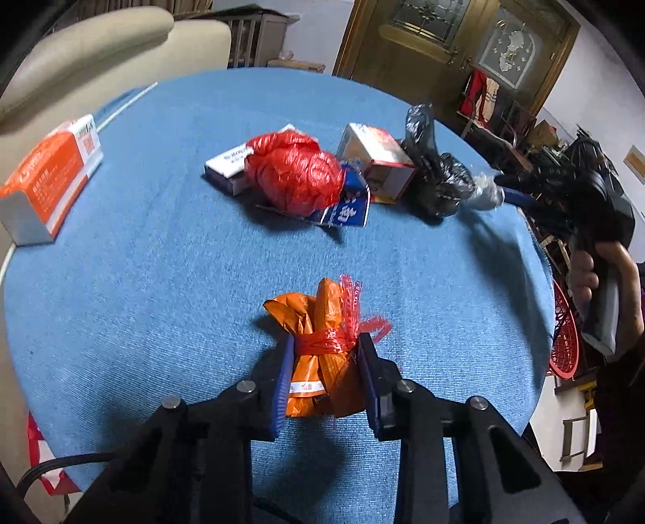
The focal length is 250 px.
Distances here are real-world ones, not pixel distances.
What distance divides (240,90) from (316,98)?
14.1 centimetres

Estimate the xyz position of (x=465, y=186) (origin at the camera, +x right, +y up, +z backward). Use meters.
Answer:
(0.138, 0.085, -0.198)

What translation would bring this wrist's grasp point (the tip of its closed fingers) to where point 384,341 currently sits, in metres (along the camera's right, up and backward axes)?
(0.040, -0.007, -0.017)

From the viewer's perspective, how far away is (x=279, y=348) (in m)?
0.100

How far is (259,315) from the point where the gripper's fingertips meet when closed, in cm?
3.9

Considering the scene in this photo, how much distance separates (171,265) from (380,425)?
151mm

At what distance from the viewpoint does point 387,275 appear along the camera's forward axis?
177 millimetres

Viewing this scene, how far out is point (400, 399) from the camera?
6.9 cm

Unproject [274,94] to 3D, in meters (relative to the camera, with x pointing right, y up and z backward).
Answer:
(-0.085, 0.321, -0.347)

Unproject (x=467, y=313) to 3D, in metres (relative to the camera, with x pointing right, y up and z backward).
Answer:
(0.119, -0.031, -0.175)

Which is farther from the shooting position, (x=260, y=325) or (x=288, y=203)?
(x=288, y=203)

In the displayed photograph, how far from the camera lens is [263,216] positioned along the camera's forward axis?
0.182 m

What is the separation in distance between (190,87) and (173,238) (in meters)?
0.423

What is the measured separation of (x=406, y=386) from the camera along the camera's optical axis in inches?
2.89

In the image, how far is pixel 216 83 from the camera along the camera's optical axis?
14.03 inches

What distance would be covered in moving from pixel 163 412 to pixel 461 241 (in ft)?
0.876

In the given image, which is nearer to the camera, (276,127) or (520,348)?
(520,348)

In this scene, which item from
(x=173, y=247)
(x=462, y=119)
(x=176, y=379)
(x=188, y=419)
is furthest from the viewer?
(x=462, y=119)

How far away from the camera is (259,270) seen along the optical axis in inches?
6.15

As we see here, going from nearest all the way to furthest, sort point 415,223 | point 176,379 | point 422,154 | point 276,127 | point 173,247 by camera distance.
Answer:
point 176,379, point 173,247, point 422,154, point 415,223, point 276,127

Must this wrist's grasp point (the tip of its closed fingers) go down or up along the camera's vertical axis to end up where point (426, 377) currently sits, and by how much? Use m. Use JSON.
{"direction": "down", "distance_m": 0.031}

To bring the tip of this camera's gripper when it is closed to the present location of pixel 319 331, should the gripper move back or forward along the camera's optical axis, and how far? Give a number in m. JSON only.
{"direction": "back", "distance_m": 0.023}

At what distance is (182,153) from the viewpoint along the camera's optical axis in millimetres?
208

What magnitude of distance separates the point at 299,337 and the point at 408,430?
6.5cm

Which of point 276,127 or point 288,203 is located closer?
point 288,203

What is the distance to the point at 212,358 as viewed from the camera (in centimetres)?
12.0

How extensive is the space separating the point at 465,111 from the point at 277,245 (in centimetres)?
262.4
